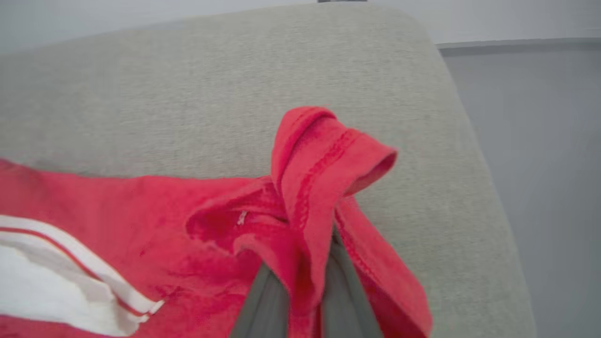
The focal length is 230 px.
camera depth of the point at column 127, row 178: 21 cm
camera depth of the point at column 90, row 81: 27 cm
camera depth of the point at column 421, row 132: 23 cm
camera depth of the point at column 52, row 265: 17 cm
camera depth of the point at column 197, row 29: 31 cm
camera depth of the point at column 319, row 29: 30 cm
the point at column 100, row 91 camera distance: 26 cm
